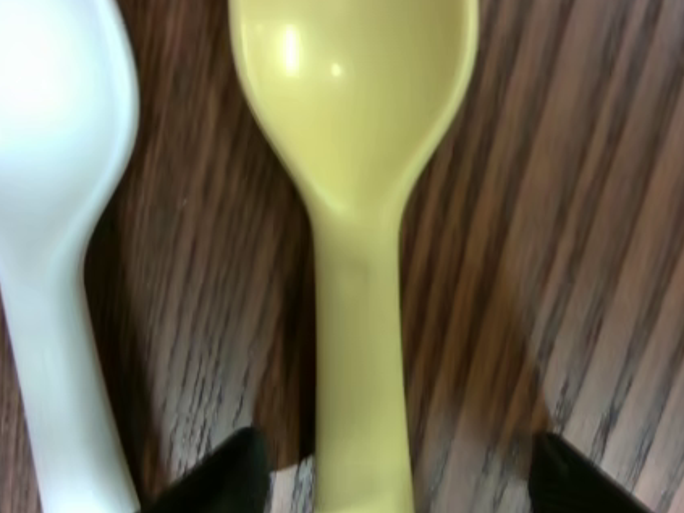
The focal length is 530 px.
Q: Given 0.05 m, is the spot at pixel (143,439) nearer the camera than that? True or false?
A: False
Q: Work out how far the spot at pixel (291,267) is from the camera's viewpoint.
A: 0.090 m from the camera.
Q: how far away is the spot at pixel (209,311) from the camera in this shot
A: The depth is 0.094 m.
